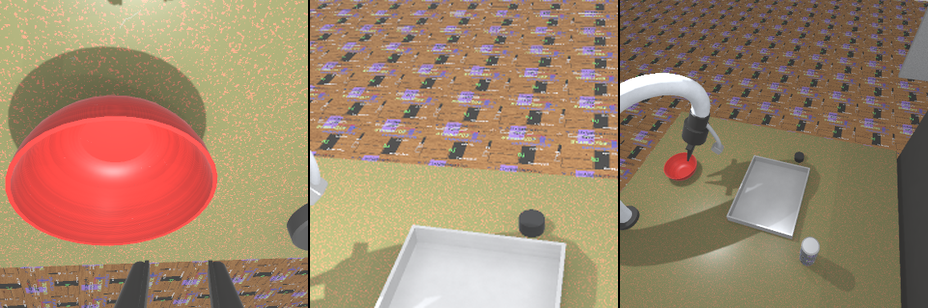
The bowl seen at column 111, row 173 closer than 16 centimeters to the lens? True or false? false
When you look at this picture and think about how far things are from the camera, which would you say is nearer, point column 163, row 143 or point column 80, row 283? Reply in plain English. Point column 163, row 143 is closer.
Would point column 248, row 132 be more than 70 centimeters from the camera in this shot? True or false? false
